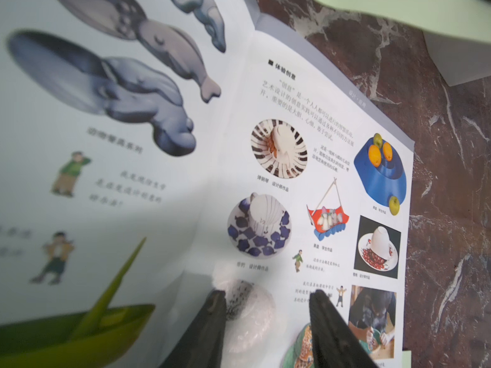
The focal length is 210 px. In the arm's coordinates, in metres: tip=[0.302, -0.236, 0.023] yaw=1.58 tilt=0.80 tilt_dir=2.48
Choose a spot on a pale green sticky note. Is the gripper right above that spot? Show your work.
Pale green sticky note: at (456, 14)
Going straight down, the gripper lands at: (252, 288)
Offset right in the image ≈ 0.043 m
Offset up in the image ≈ 0.104 m
Image right, in the arm's axes = (cos(yaw), sin(yaw)) = (cos(1.58), sin(1.58)) = (-0.009, 1.000)
Image up, in the arm's axes = (-sin(yaw), cos(yaw)) = (-1.000, -0.009)
Move = offset right × image right + offset up × image up = 0.043 × (-0.009, 1.000) + 0.104 × (-1.000, -0.009) = (-0.104, 0.042) m
Goal = tip + move = (0.302, -0.236) + (-0.104, 0.042) = (0.198, -0.194) m
Length of the move = √((-0.104)² + 0.042²) = 0.112 m
Lined up (within 0.02 m)? 0.112 ≥ 0.02, so no
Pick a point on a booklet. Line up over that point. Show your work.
Booklet: at (182, 160)
Going straight down, the gripper lands at: (252, 288)
Offset right in the image ≈ -0.035 m
Offset up in the image ≈ 0.057 m
Image right, in the arm's axes = (cos(yaw), sin(yaw)) = (cos(1.58), sin(1.58)) = (-0.009, 1.000)
Image up, in the arm's axes = (-sin(yaw), cos(yaw)) = (-1.000, -0.009)
Move = offset right × image right + offset up × image up = -0.035 × (-0.009, 1.000) + 0.057 × (-1.000, -0.009) = (-0.057, -0.036) m
Goal = tip + move = (0.302, -0.236) + (-0.057, -0.036) = (0.245, -0.272) m
Length of the move = √((-0.057)² + (-0.036)²) = 0.067 m
Lined up before moving (within 0.02 m)? 0.067 ≥ 0.02, so no
